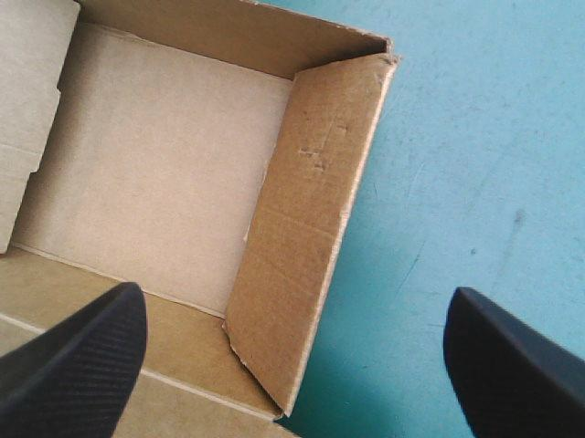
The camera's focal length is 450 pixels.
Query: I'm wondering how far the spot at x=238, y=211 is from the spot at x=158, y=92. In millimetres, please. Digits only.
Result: 106
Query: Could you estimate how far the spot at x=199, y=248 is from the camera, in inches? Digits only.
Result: 12.6
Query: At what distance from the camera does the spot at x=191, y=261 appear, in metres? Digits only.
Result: 0.320
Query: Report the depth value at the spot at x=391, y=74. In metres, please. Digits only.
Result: 0.207
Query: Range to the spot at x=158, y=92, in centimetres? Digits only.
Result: 33.2
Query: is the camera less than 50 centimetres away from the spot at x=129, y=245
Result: yep
